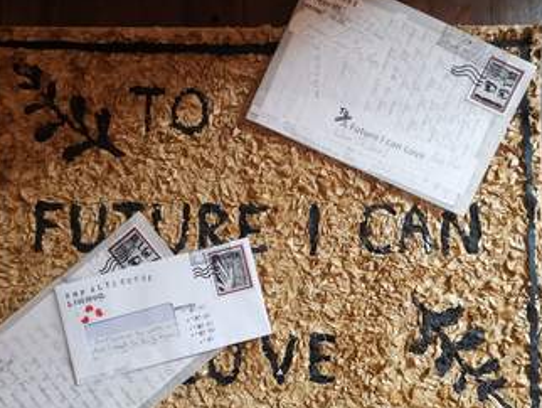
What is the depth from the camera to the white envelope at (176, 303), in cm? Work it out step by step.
Edge pixels: (64, 336), (261, 286)
Real size across the line of sight ≈ 22.1 cm
Size in the image = √((261 − 64)² + (336 − 286)²) = 203 px
Focal length ≈ 550 px
Distance from the camera = focal length × real size / size in the image = 550 × 22.1 / 203 = 59.9 cm
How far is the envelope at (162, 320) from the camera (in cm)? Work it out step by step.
Edge pixels: (64, 336), (261, 285)
Real size across the line of sight ≈ 22.1 cm
Size in the image = √((261 − 64)² + (336 − 285)²) = 203 px
Distance from the camera = focal length × real size / size in the image = 550 × 22.1 / 203 = 59.9 cm
